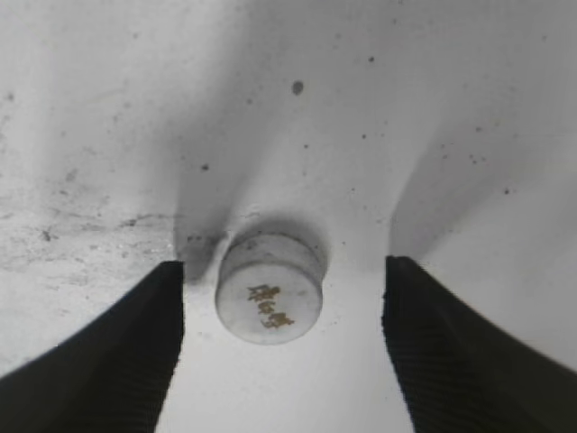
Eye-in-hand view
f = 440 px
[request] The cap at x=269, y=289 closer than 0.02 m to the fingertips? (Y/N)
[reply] Y
